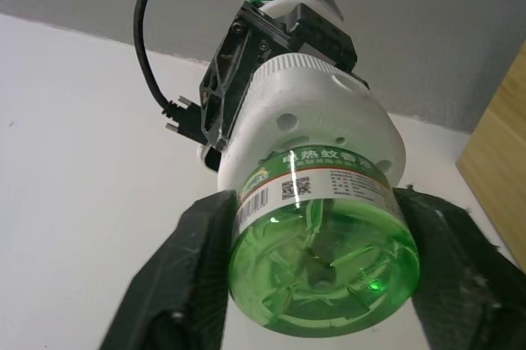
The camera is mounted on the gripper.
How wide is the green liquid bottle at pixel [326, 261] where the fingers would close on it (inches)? Approximately 1.5 inches
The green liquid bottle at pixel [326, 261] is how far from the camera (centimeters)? Approximately 7.7 centimeters
